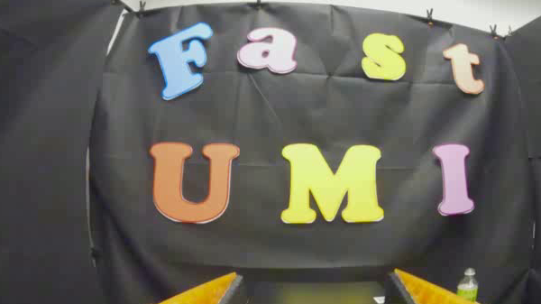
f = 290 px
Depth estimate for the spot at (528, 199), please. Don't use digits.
Eighty-four centimetres
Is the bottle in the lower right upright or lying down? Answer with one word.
Upright
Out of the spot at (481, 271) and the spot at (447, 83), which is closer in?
The spot at (481, 271)
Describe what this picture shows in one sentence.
Colourful cut-out letters spelling "Fast UMI" are displayed on a black cloth backdrop, with orange gripper fingers and a small bottle at the bottom edge.
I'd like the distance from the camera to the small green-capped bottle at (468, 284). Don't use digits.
Fifty-eight centimetres
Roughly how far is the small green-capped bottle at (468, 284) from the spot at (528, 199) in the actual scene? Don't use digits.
Sixty-three centimetres
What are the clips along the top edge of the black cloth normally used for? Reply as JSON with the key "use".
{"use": "holding fabric or other items in place"}
